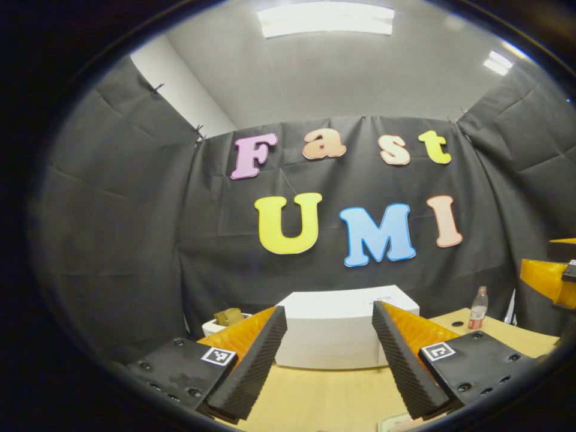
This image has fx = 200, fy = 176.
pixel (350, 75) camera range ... 1.675 m
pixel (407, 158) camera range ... 0.957 m
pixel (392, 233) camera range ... 0.845 m
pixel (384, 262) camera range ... 0.816 m
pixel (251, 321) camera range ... 0.118 m
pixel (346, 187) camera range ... 0.983 m
